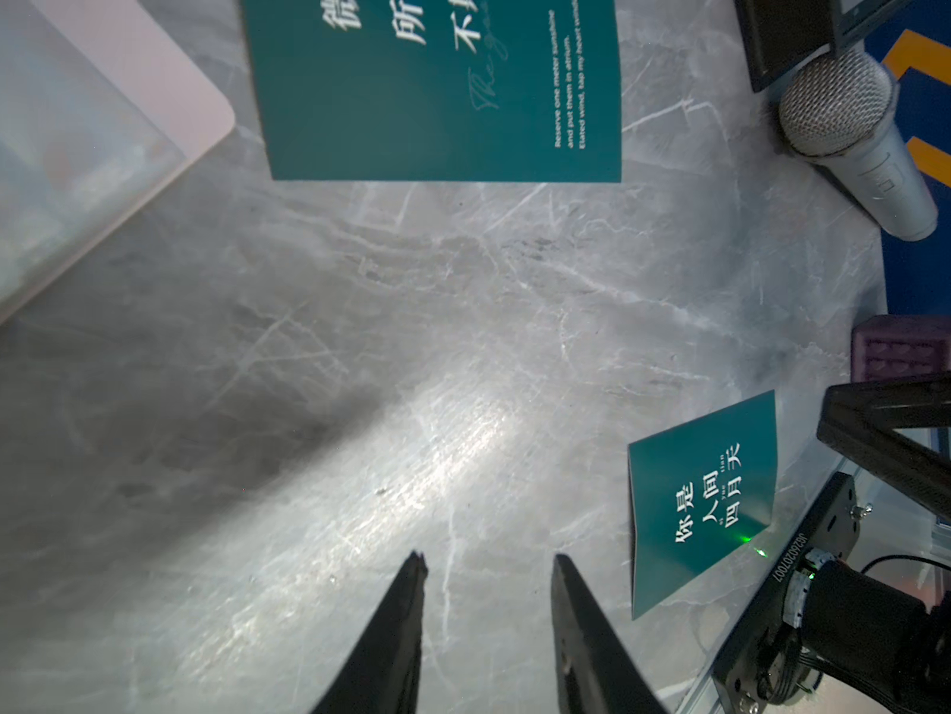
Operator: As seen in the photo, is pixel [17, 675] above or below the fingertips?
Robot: In the photo, pixel [17, 675] is below the fingertips.
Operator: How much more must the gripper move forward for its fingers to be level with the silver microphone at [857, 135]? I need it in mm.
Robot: Approx. 177 mm.
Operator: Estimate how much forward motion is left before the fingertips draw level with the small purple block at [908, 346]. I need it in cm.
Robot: Roughly 20.5 cm ahead of the tips.
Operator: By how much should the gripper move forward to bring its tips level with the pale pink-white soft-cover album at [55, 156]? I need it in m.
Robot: Still 0.036 m.
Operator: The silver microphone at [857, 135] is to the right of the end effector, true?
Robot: Yes
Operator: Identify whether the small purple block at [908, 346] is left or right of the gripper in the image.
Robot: Easy: right.
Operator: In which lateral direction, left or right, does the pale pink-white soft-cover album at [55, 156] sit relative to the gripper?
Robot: Pretty sure it's left.
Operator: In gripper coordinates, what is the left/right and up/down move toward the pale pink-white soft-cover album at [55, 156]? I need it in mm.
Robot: It's 97 mm to the left and 84 mm up in the gripper's frame.
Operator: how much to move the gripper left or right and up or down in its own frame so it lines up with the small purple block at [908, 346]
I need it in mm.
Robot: Aligning the claw with the small purple block at [908, 346] in the gripper frame takes 313 mm to the right and 44 mm down.
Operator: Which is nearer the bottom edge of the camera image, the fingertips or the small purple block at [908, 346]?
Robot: The fingertips are nearer the bottom of the camera image than the small purple block at [908, 346].
